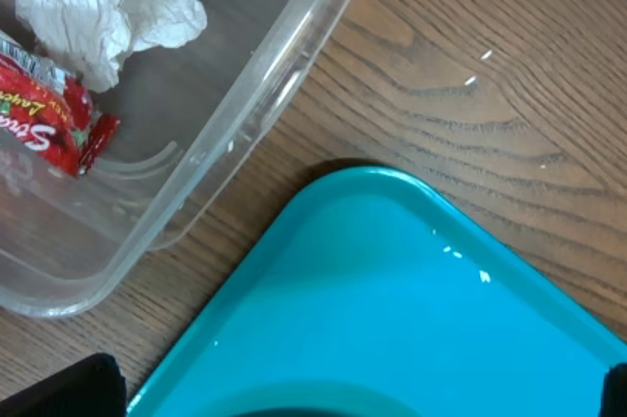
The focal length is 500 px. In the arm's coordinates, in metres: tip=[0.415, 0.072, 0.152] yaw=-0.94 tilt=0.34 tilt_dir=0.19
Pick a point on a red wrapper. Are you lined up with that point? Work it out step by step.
Red wrapper: at (11, 82)
Spot straight below the gripper: (314, 228)
Error right in the image ≈ -0.117 m
Error up in the image ≈ 0.065 m
Image right, in the arm's axes = (cos(yaw), sin(yaw)) = (cos(-0.94), sin(-0.94)) = (0.590, -0.808)
Image up, in the arm's axes = (-sin(yaw), cos(yaw)) = (0.808, 0.590)
Move = error right × image right + error up × image up = -0.117 × (0.590, -0.808) + 0.065 × (0.808, 0.590) = (-0.017, 0.133) m
New position = tip + move = (0.415, 0.072) + (-0.017, 0.133) = (0.398, 0.205) m
Length of the move = √((-0.017)² + 0.133²) = 0.134 m
Lined up (within 0.02 m)? 0.134 ≥ 0.02, so no
